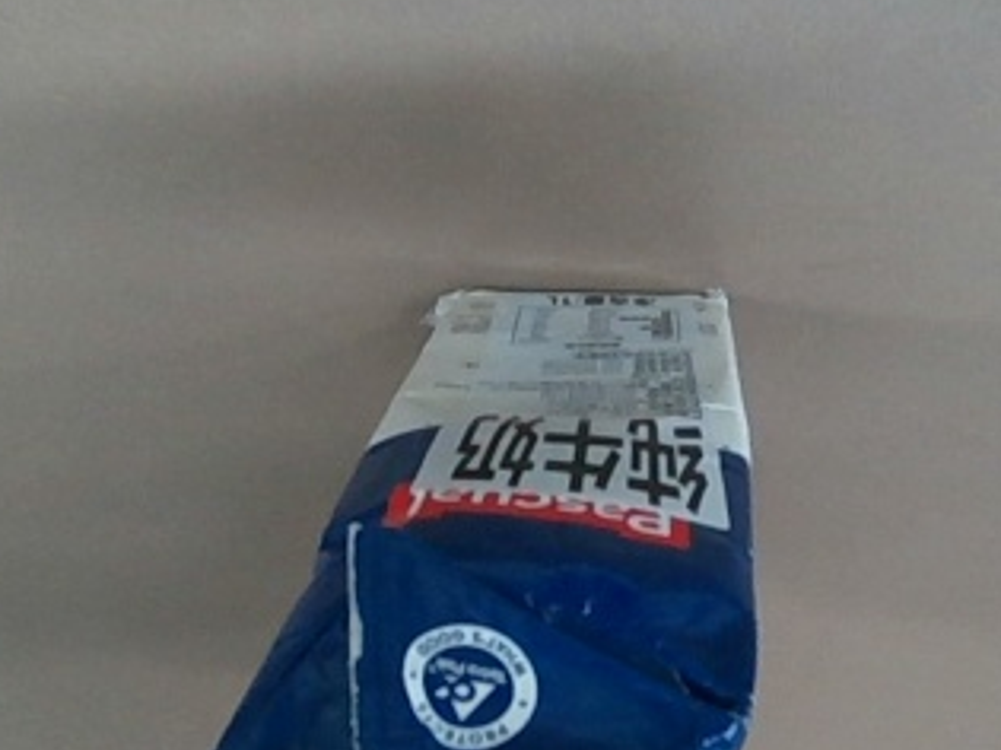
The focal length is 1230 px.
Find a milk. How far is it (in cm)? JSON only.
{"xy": [516, 745], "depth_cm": 15.3}
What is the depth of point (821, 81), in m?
0.299
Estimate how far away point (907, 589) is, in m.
0.348
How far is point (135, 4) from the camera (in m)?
0.301
